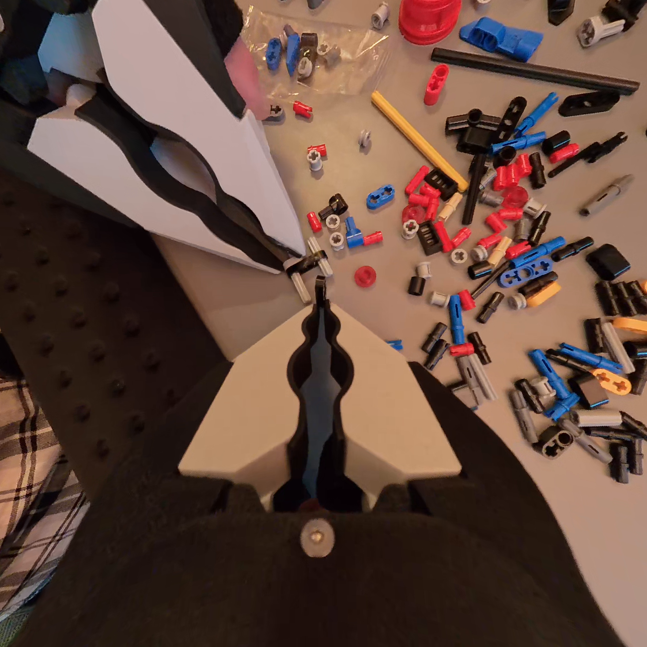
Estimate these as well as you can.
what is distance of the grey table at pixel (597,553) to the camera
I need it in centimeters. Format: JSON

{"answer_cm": 12.8}

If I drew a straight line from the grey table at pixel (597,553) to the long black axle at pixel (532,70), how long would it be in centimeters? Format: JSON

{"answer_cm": 22.6}

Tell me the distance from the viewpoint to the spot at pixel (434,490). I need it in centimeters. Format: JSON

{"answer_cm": 5.9}

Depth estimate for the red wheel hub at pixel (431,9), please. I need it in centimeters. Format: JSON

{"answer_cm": 14.7}

